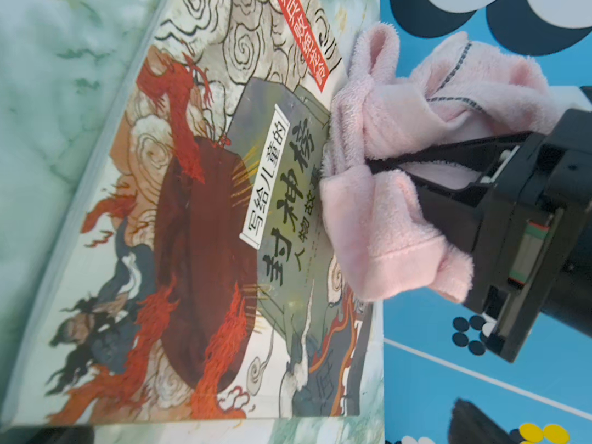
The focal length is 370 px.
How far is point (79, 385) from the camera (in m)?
0.087
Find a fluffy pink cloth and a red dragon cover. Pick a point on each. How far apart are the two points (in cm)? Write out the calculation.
Fluffy pink cloth: pixel (379, 223), depth ≈ 15.6 cm
Red dragon cover: pixel (202, 245), depth ≈ 11.9 cm
Difference across the image ≈ 6.9 cm
Depth difference = 15.6 - 11.9 = 3.7 cm
Distance = sqrt(difference across the image^2 + depth difference^2) = sqrt(6.9^2 + 3.7^2) = 7.8 cm
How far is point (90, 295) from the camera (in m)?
0.088
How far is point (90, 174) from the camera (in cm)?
8.7
